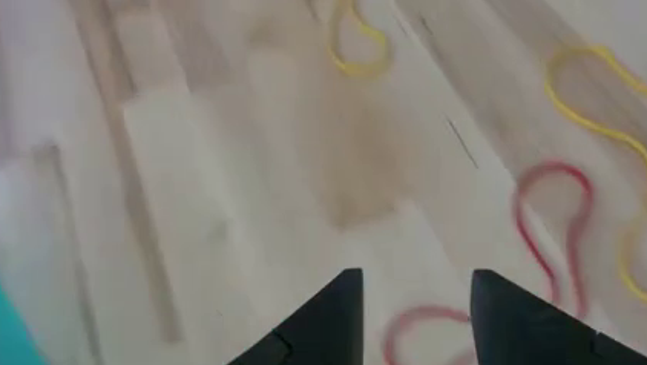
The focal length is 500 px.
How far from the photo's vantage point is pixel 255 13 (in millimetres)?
322

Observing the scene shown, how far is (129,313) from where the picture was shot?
0.26 meters

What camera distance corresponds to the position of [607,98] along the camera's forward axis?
0.23 meters

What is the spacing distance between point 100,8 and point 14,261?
17.9 cm

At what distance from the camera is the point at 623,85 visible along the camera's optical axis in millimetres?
236

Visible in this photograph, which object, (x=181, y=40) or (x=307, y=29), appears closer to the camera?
(x=307, y=29)

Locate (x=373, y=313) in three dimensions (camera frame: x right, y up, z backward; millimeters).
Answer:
(23, -60, -224)

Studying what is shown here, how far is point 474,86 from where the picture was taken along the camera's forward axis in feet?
0.85

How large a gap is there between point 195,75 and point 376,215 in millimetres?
149

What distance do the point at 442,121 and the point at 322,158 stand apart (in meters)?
0.07

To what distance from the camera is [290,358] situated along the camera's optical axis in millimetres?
66

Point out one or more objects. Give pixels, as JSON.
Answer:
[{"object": "red band", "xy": [552, 230]}]

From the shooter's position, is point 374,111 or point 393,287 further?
point 374,111

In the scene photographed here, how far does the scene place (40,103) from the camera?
1.108ft

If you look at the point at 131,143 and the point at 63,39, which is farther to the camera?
the point at 63,39

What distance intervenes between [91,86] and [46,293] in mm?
132

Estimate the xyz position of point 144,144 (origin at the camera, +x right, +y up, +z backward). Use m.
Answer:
(-0.102, 0.021, -0.301)

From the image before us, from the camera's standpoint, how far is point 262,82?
29.7 centimetres
